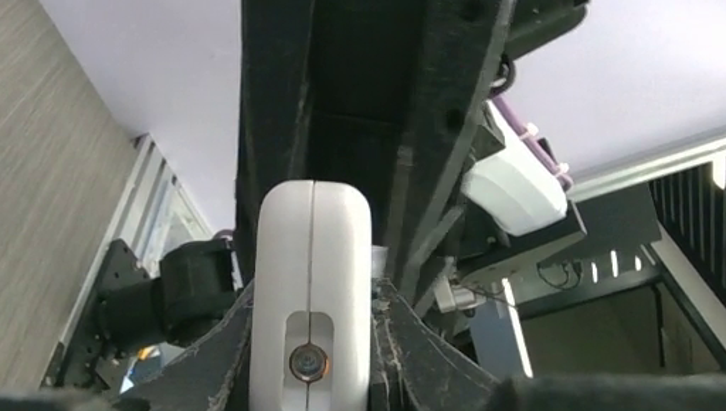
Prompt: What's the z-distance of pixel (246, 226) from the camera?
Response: Approx. 21.1 cm

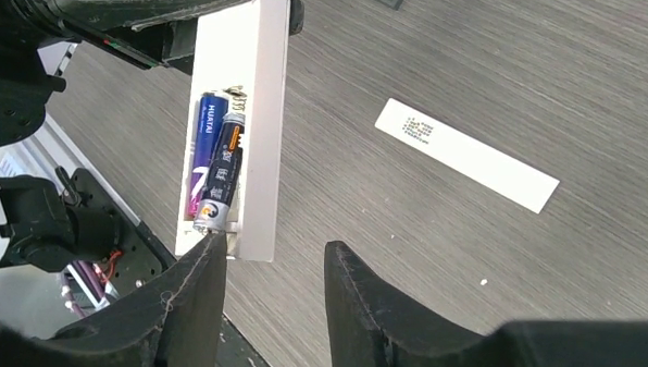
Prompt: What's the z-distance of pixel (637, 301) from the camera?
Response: Approx. 33.8 cm

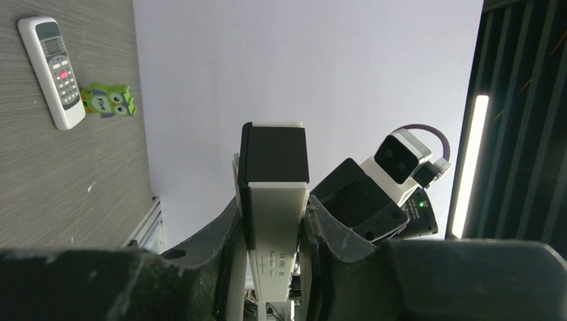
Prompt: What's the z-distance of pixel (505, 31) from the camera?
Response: Approx. 201.5 cm

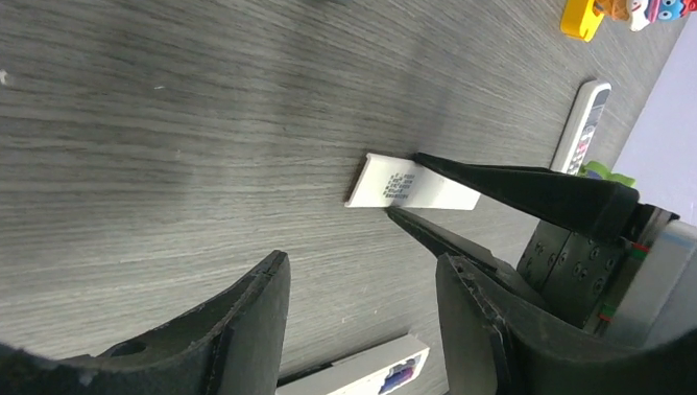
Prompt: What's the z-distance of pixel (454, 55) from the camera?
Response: Approx. 24.1 cm

